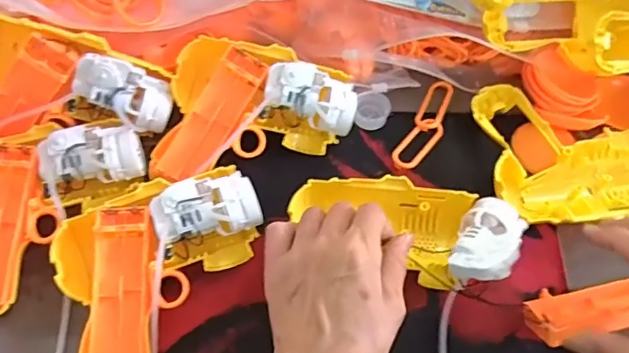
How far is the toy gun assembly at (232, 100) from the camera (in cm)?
39.0
